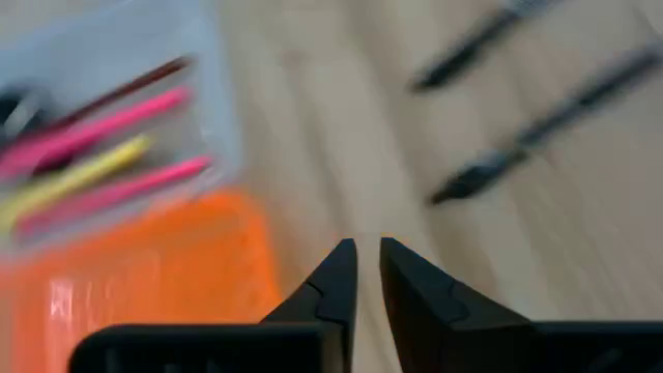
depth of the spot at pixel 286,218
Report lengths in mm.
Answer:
201 millimeters
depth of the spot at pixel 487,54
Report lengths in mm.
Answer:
190 millimeters
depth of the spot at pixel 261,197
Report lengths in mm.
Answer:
205 millimeters
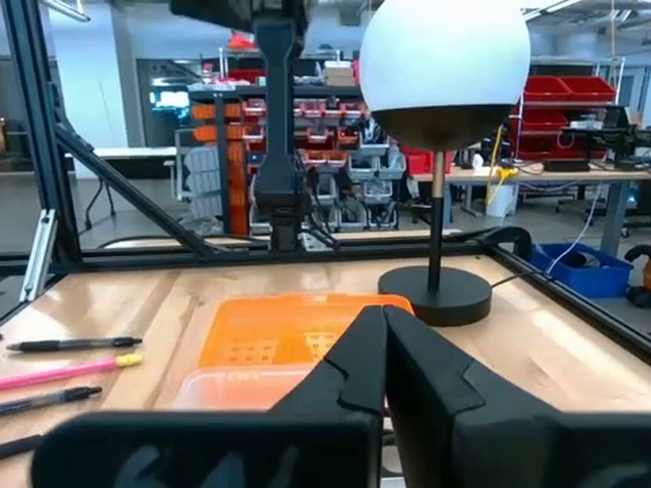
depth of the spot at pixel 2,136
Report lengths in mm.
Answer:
4499 millimeters
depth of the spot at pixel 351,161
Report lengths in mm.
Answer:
2150 millimeters
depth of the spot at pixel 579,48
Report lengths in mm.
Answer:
4339 millimeters
